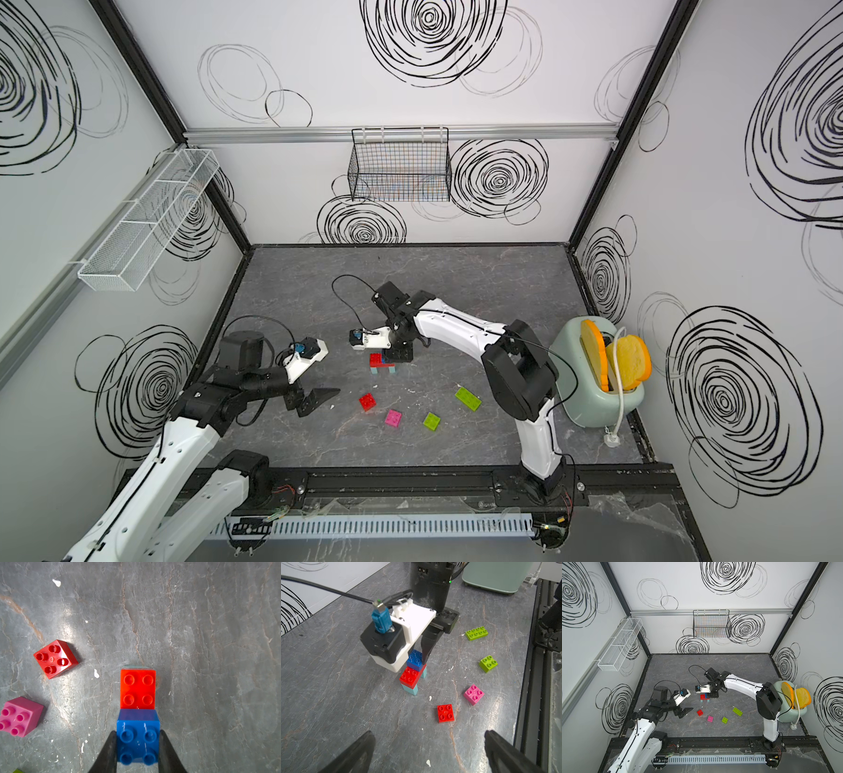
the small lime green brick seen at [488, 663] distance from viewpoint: 28.9 cm
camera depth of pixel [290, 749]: 25.2 cm
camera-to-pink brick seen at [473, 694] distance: 25.8 cm
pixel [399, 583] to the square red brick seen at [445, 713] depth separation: 29.9 cm
